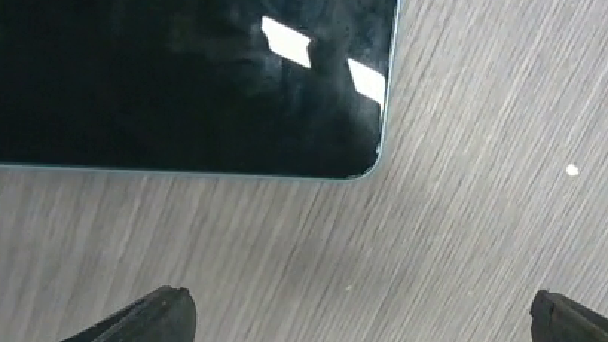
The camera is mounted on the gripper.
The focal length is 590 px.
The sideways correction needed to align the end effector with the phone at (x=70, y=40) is 8.3 centimeters to the left.
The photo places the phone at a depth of 16.5 centimeters.
